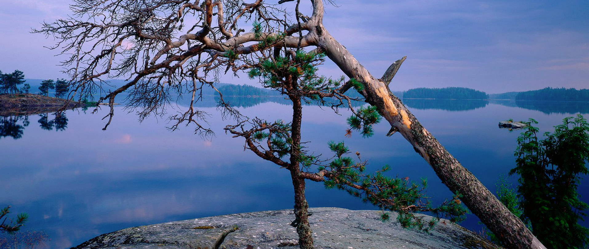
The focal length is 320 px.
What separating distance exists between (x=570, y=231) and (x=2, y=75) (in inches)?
2574

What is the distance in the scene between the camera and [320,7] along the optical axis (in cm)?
644

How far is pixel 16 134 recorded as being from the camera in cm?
3703

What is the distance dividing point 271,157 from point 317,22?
3013mm

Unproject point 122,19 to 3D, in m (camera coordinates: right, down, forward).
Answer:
(-2.93, -1.79, 5.44)

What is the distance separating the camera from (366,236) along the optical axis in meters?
6.16

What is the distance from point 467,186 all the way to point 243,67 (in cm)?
459

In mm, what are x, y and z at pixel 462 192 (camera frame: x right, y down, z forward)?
(3079, 1244, 5820)

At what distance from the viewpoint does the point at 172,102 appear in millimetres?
7160

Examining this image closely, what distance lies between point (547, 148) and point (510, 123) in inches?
1358

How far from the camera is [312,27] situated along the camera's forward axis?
20.1ft

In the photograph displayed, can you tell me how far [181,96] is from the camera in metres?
6.83

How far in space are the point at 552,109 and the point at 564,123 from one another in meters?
91.9

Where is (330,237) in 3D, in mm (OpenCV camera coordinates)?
(663, 2056, 5809)

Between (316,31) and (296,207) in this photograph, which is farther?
(316,31)

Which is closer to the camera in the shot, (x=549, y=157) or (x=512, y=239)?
(x=512, y=239)

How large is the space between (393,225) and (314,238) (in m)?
2.74

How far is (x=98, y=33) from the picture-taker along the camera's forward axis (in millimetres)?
5191

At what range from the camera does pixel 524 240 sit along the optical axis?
19.6 feet

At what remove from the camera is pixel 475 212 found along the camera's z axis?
235 inches

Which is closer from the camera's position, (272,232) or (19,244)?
(272,232)

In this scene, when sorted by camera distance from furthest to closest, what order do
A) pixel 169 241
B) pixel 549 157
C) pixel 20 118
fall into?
1. pixel 20 118
2. pixel 549 157
3. pixel 169 241

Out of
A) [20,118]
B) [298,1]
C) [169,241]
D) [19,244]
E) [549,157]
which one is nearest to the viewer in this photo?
[298,1]
